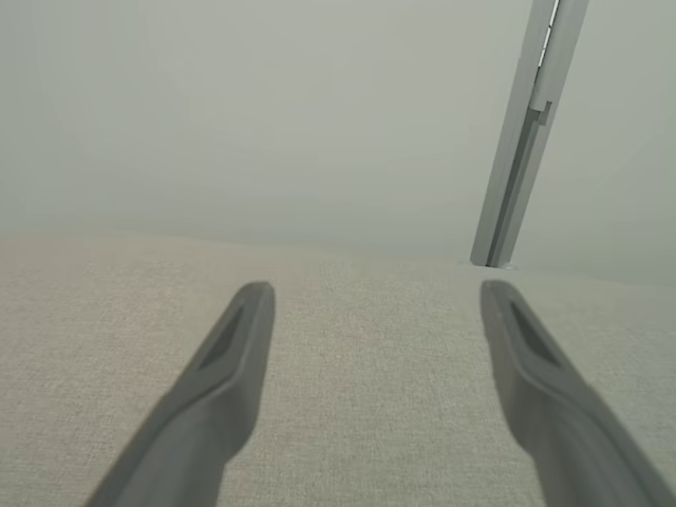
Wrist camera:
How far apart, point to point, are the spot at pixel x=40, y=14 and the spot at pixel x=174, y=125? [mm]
193 millimetres.

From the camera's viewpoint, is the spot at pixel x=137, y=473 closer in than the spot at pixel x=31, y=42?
Yes.

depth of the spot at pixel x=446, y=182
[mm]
718 millimetres.

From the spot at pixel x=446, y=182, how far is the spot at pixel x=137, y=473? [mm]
683 millimetres.

